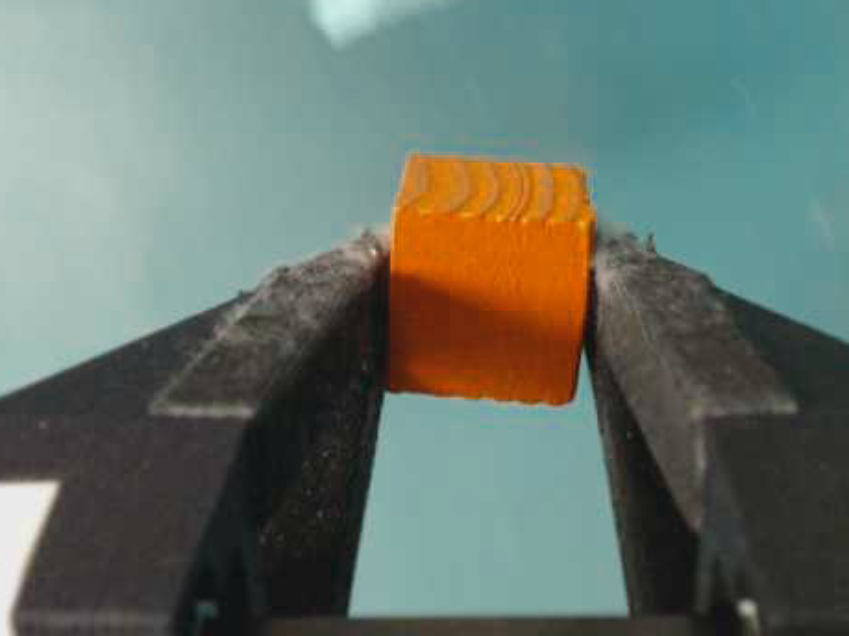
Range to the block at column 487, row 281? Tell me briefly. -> From the viewpoint of this photo, the block at column 487, row 281 is 13.4 cm away.
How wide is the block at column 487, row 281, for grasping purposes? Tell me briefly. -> The span of the block at column 487, row 281 from edge to edge is 2.2 cm.
